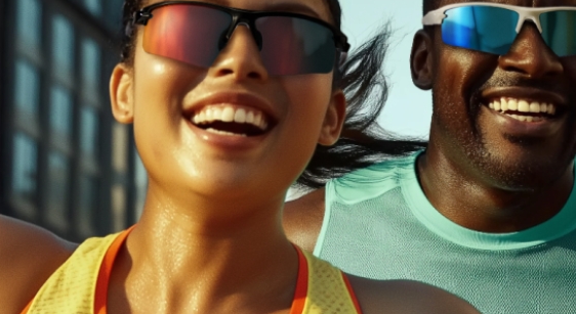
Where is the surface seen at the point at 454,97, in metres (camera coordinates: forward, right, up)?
(3.68, 0.43, 0.15)

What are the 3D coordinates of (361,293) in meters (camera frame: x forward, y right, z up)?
(2.34, 0.12, -0.22)

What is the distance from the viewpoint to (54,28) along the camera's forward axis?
45.5 meters

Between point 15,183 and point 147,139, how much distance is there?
39.5 metres

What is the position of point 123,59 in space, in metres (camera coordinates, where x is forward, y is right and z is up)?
(2.53, -0.29, 0.17)

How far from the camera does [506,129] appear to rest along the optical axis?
3.54 meters

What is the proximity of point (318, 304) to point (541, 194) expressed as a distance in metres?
1.53

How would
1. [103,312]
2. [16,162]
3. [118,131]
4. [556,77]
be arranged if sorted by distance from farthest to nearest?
[118,131], [16,162], [556,77], [103,312]

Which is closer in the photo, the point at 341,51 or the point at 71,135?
the point at 341,51

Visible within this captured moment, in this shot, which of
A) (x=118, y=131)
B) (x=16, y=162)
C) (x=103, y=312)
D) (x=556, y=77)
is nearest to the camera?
(x=103, y=312)

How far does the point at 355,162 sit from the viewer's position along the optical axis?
13.8 ft

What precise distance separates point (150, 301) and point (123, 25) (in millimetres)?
562

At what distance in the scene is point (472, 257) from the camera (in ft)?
11.9

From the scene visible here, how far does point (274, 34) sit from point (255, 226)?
1.04 ft

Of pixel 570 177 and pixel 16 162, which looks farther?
pixel 16 162

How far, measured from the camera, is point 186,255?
2327 mm

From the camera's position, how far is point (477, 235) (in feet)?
12.0

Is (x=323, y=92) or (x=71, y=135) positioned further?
(x=71, y=135)

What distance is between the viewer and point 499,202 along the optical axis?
144 inches

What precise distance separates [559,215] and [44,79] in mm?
41178

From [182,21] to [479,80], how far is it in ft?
4.93

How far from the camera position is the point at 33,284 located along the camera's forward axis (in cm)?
229

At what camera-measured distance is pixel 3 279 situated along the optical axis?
89.4 inches
